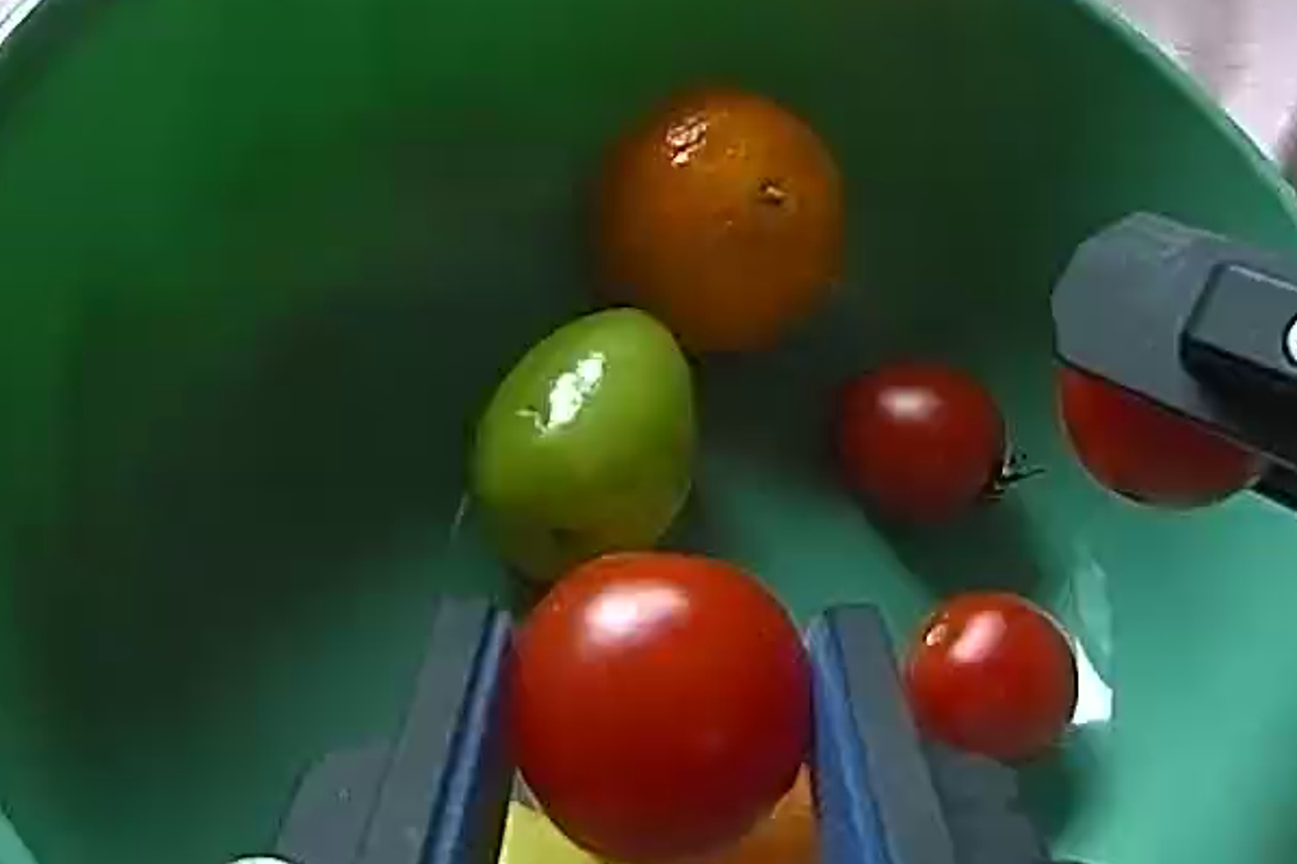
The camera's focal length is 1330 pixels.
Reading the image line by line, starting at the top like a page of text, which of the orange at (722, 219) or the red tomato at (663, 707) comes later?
the red tomato
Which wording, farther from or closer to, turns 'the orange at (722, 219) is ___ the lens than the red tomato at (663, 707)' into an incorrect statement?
closer to
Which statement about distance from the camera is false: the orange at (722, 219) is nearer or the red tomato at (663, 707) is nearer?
the orange is nearer
